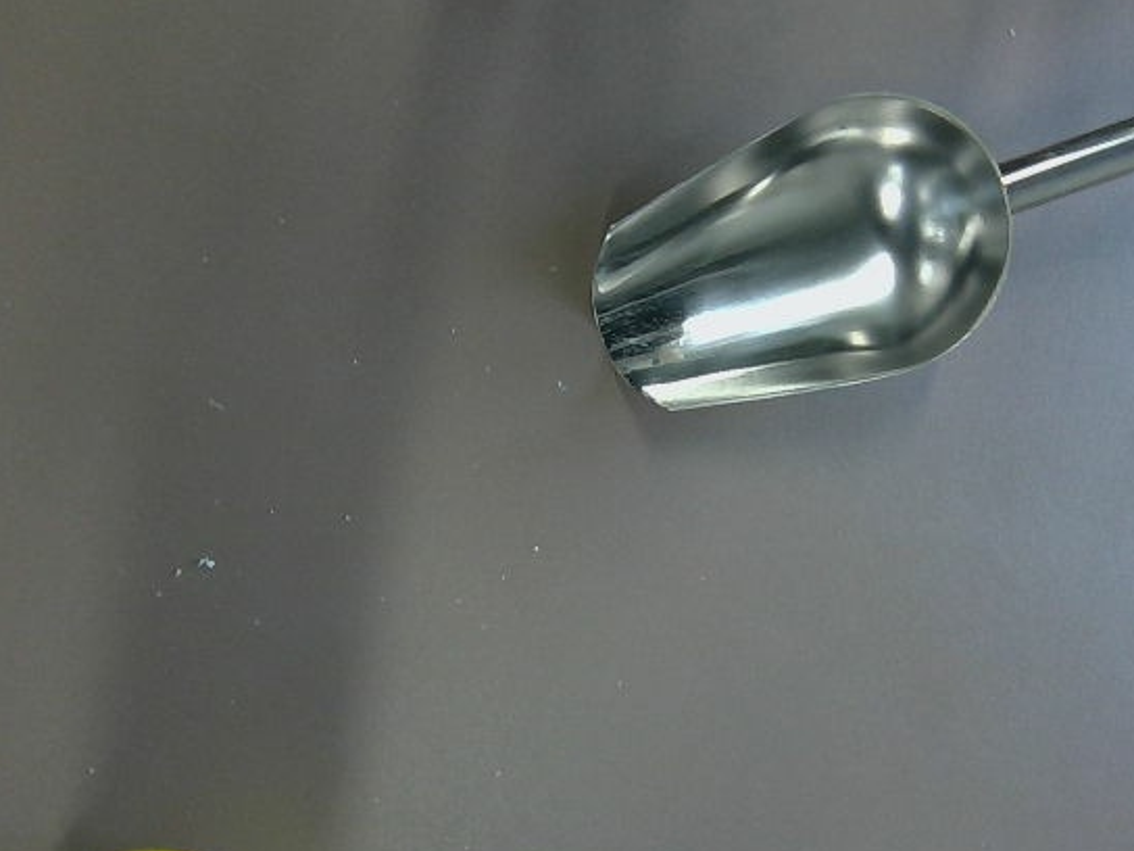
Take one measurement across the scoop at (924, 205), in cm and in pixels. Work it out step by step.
True size ~ 8.8 cm
Edge pixels: (879, 97), (975, 328)
Apparent size = sqrt((975 - 879)**2 + (328 - 97)**2) = 250 px
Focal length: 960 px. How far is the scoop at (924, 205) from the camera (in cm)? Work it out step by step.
Distance = focal length * true size / apparent size = 960 * 8.8 / 250 = 33.8 cm
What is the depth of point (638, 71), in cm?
36.2
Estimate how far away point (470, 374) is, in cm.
36.0
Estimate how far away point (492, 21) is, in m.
0.355
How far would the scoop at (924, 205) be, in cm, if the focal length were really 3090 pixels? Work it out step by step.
Distance = focal length * true size / apparent size = 3090 * 8.8 / 250 = 108.8 cm
